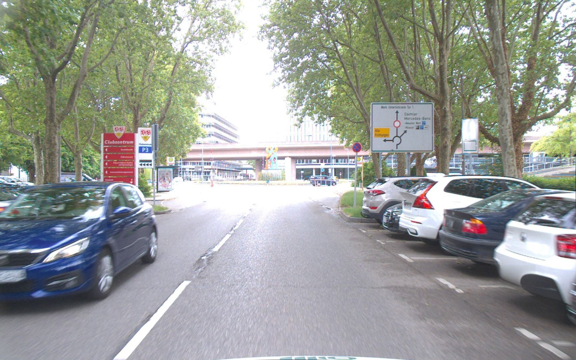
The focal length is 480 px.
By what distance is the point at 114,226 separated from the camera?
6.85 metres

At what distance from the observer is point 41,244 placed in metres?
6.08

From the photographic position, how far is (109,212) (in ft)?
23.8

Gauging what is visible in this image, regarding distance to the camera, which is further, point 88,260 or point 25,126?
point 25,126

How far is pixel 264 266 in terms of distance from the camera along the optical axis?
847 centimetres

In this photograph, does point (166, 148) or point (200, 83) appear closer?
point (200, 83)

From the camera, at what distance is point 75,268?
6.10 metres

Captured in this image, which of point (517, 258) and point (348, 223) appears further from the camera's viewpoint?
point (348, 223)

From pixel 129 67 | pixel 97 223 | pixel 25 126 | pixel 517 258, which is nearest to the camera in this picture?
pixel 517 258

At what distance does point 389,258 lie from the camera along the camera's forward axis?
9.48 m

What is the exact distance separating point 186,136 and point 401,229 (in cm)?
5710

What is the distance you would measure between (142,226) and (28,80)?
3358 centimetres

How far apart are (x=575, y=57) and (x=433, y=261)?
64.9 feet

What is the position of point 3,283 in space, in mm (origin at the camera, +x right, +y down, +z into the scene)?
(-3537, 1239, 5928)

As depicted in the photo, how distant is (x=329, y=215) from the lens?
2007cm

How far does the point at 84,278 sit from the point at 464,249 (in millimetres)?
5715

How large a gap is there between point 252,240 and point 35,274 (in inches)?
256

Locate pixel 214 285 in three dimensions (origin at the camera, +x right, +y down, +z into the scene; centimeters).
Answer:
(-112, 148, 694)

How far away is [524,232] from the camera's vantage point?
5.87 metres

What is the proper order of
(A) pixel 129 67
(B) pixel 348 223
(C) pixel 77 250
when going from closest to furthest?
1. (C) pixel 77 250
2. (B) pixel 348 223
3. (A) pixel 129 67

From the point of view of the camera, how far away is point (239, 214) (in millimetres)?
20451

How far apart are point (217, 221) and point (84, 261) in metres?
11.5

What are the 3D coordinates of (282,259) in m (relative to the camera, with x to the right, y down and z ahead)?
(-0.19, 1.49, 9.26)
